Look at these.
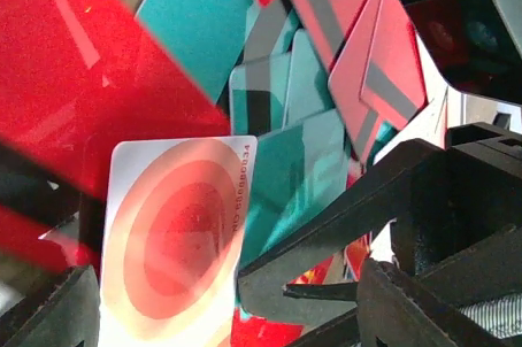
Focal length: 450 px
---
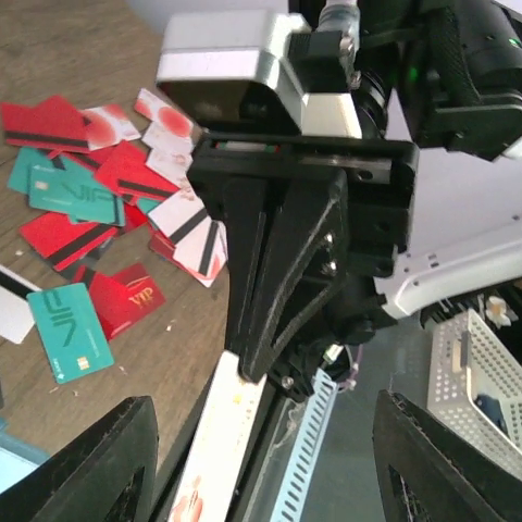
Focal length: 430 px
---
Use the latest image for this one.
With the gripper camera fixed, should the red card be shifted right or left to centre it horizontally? right
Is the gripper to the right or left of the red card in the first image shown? right
